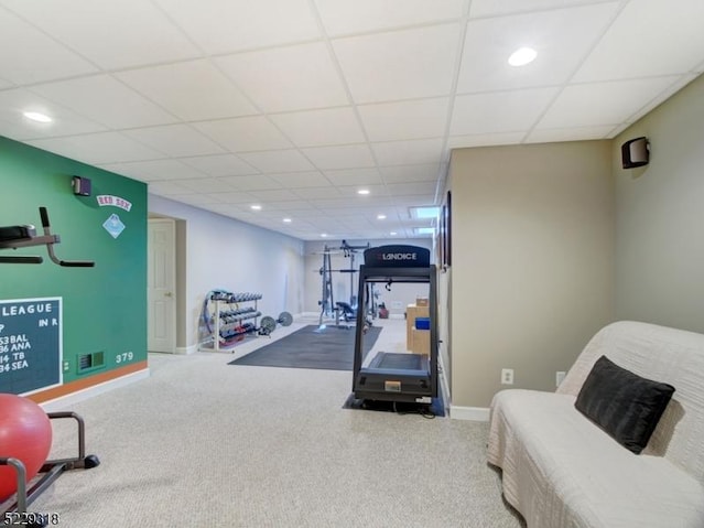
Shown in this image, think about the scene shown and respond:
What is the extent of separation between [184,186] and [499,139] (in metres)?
3.66

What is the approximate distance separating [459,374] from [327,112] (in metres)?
2.40

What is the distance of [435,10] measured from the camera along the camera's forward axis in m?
1.44

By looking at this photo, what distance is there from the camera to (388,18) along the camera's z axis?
4.86ft

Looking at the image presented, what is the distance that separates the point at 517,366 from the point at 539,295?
0.63 metres

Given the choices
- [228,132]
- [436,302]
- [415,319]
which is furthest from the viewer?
[415,319]

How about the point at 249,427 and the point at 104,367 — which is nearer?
the point at 249,427

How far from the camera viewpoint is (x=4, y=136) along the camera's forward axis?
9.14 feet

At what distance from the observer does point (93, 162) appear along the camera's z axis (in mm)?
3435

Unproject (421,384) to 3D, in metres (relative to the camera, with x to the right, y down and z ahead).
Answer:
(0.64, 1.11, 3.13)

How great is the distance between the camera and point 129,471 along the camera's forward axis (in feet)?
7.15

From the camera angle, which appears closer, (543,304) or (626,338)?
(626,338)

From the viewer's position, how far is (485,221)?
2.97 meters

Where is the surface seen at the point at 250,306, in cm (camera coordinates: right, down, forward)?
(-218, 92, 727)

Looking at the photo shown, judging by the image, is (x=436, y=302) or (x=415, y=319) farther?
(x=415, y=319)

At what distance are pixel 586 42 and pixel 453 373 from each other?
2.47 meters

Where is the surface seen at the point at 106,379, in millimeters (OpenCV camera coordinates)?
(-2683, 1263, 3697)

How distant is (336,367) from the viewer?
15.5ft

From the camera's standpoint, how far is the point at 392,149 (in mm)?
3036

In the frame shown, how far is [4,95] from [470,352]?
3807 mm

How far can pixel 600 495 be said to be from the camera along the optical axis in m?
1.24

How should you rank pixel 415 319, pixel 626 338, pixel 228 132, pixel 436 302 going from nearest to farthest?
pixel 626 338 → pixel 228 132 → pixel 436 302 → pixel 415 319

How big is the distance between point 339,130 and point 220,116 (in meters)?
0.87
